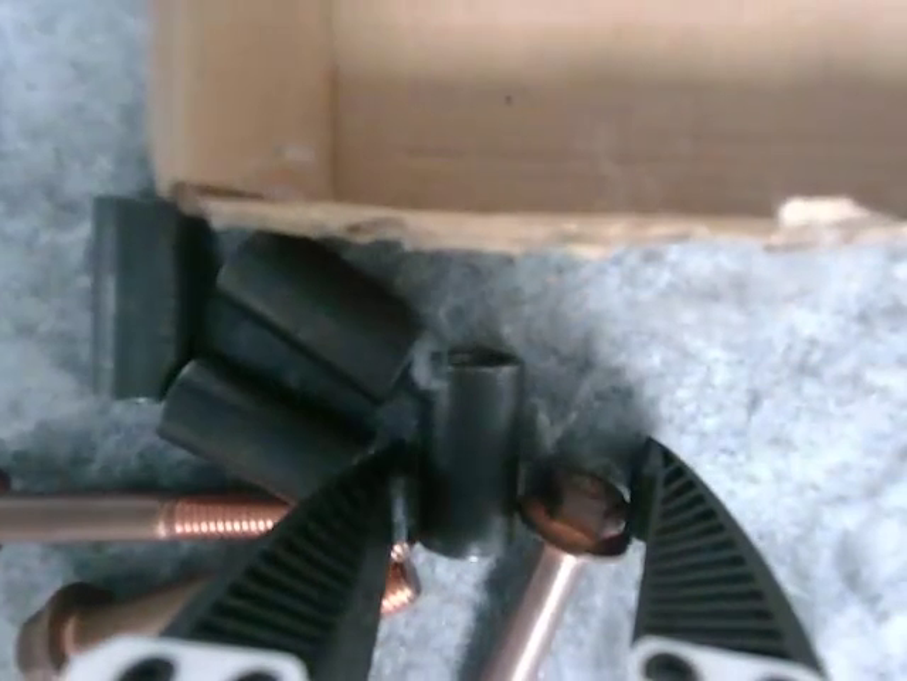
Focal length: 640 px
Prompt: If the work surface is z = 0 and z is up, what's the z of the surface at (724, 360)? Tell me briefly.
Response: Its height is 0.0cm.

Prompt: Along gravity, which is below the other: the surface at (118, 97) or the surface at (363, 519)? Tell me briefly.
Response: The surface at (118, 97) is lower.

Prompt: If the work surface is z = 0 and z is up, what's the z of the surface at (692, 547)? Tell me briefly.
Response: It's 2.8cm up.

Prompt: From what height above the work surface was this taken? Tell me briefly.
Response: The camera is at 11.9cm.

